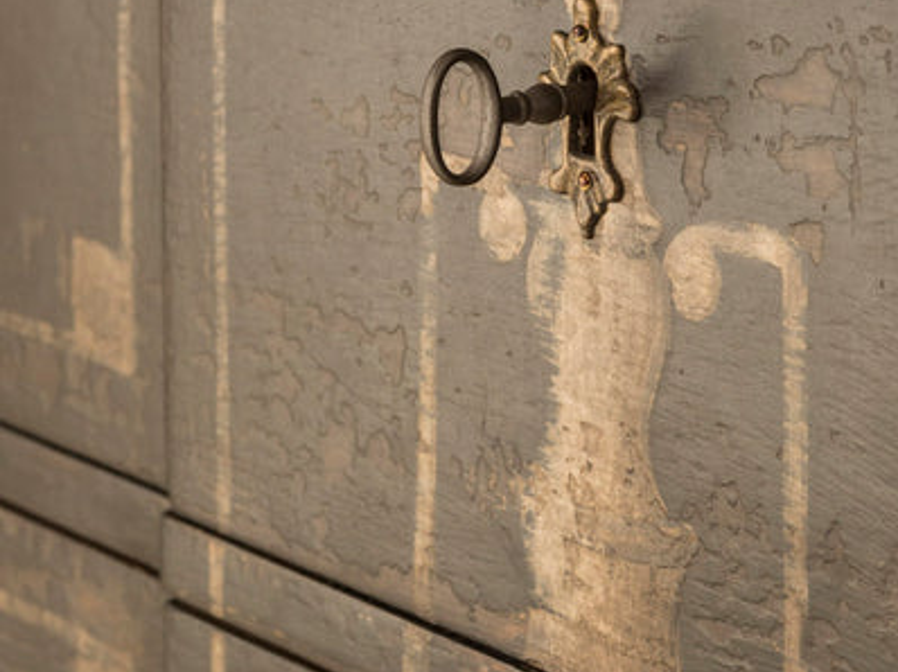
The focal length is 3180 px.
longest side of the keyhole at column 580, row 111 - 2.8 centimetres
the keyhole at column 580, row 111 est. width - 0.8 centimetres
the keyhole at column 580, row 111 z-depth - 96.4 centimetres
